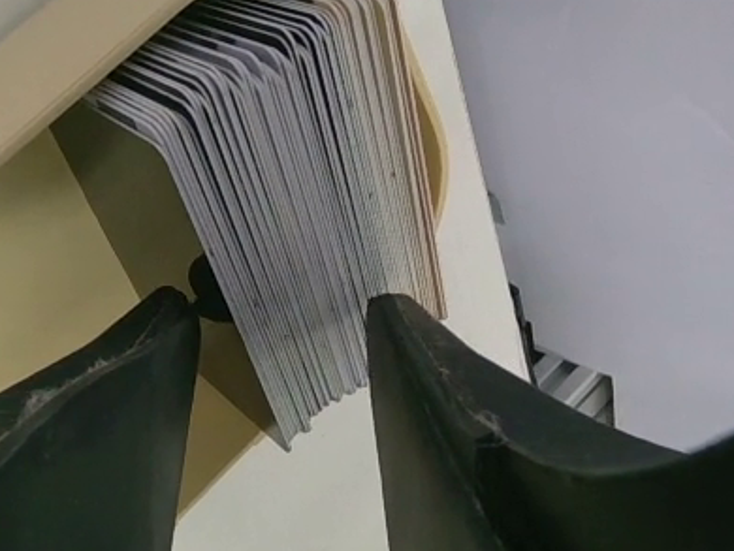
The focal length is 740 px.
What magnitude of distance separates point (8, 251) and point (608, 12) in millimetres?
194

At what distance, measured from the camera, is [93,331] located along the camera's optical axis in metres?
0.187

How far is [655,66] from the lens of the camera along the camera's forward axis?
0.244 meters

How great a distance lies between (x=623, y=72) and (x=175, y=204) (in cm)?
18.2

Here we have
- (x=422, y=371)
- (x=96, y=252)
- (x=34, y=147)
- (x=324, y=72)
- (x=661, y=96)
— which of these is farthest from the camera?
(x=661, y=96)

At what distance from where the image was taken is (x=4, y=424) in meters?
0.073

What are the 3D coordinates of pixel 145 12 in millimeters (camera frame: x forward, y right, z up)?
(114, -36, 43)

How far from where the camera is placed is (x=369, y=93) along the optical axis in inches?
5.20

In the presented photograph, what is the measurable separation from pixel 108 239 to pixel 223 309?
0.053 metres

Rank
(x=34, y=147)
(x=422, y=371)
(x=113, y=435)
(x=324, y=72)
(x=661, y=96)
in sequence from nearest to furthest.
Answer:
1. (x=113, y=435)
2. (x=422, y=371)
3. (x=324, y=72)
4. (x=34, y=147)
5. (x=661, y=96)

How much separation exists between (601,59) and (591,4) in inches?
0.83

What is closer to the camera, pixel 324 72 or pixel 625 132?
pixel 324 72

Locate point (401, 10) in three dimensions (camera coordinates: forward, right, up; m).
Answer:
(0.212, 0.010, 0.078)

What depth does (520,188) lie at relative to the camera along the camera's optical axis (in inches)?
12.83

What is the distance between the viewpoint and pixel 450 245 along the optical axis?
0.288 metres

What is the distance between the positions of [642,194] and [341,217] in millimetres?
185

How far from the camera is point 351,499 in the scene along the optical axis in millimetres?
326

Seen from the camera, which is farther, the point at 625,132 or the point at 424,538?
the point at 625,132

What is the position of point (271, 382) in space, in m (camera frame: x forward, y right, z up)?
(0.156, -0.020, -0.022)

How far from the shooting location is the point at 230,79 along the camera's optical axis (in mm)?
113

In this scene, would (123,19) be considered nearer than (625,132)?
Yes

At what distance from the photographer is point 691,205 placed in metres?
0.282

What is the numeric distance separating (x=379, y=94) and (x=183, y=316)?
53 mm
